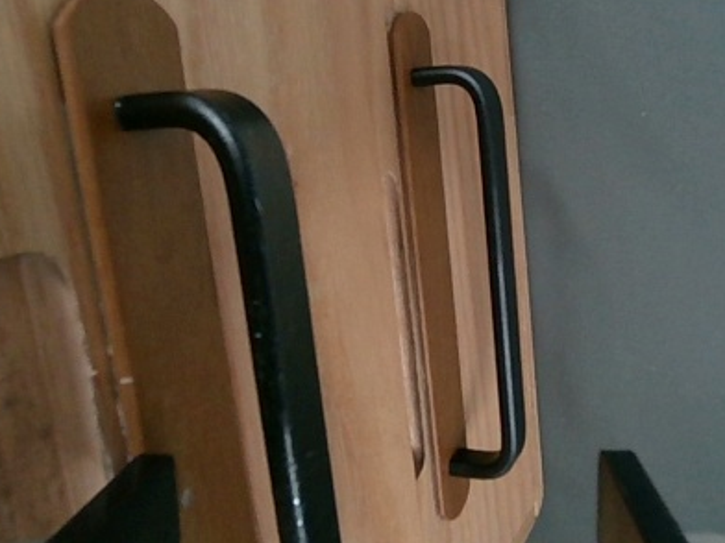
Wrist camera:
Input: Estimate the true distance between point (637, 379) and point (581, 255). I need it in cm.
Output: approximately 7.5 centimetres
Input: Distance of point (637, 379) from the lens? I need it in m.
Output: approximately 0.386 metres
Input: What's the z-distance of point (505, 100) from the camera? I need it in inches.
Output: approximately 14.3 inches
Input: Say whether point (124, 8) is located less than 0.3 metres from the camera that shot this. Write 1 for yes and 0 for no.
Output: 1
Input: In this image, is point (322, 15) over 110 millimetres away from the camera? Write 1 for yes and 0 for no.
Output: 1
